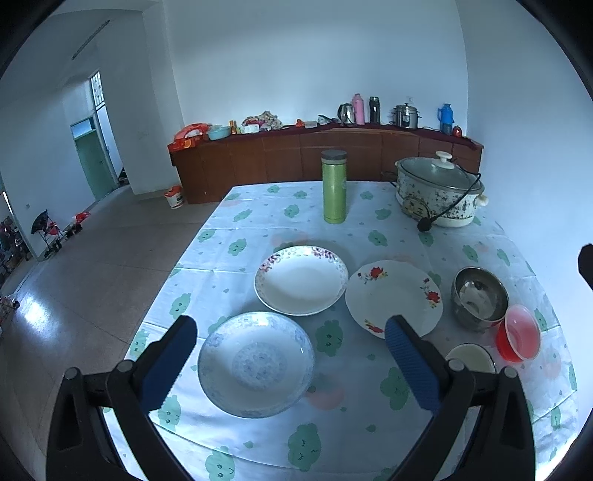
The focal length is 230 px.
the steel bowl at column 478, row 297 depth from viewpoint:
0.312 meters
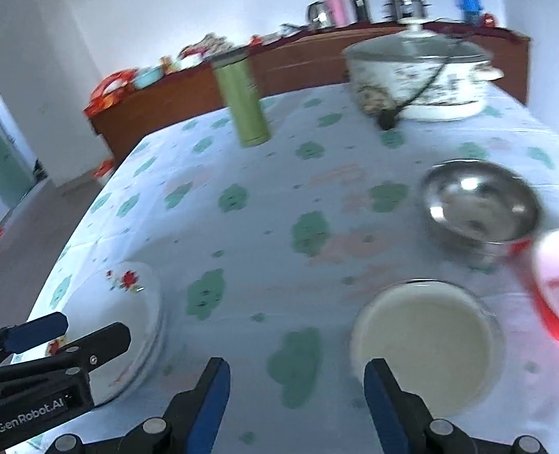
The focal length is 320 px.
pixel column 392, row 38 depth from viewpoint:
0.499 meters
